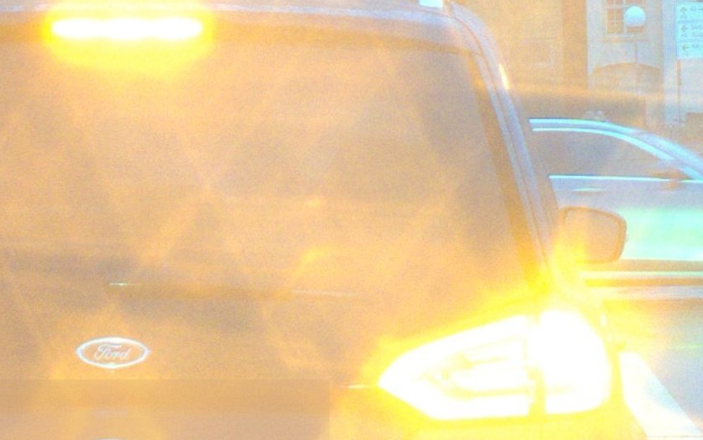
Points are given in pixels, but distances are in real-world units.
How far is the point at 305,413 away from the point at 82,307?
16.0 inches

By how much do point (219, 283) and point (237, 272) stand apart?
0.29 feet

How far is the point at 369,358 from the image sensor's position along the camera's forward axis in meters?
4.75

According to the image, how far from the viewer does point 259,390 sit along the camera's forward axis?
15.6ft

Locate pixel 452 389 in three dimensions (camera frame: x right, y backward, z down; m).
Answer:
(0.17, -4.82, 0.28)

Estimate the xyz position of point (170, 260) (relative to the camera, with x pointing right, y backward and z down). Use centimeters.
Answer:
(-30, -477, 7)

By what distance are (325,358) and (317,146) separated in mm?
346

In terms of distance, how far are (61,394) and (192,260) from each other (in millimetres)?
304

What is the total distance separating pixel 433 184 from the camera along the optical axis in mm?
4736

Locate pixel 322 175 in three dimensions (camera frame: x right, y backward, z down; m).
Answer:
(-0.05, -4.83, -0.07)

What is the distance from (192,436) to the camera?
478 cm

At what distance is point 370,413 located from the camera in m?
4.74

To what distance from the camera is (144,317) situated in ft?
15.6

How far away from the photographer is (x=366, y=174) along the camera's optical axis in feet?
15.7

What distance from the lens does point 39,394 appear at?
476cm

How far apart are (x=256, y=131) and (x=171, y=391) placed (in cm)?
45

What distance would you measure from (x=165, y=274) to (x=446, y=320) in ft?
1.54

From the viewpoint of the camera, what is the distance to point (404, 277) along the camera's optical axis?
187 inches
